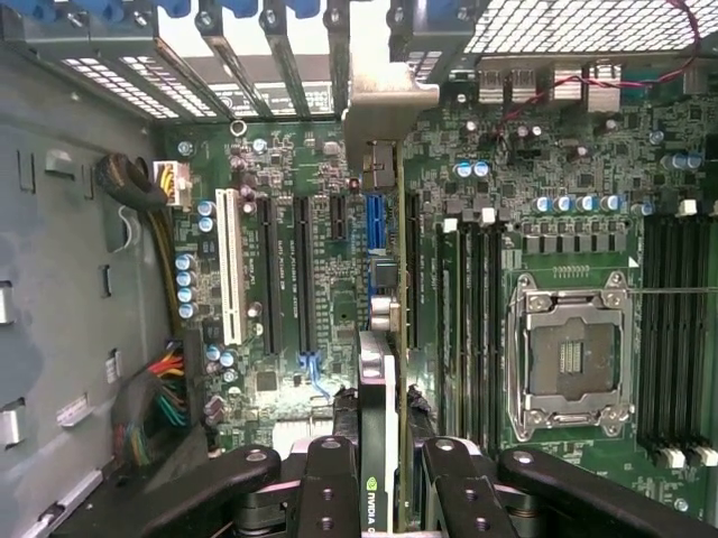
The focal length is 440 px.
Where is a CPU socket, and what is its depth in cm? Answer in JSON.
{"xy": [569, 339], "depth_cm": 26.2}
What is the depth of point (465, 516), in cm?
7.6
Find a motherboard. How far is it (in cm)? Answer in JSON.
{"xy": [562, 263], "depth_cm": 25.9}
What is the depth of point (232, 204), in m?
0.238
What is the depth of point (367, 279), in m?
0.257
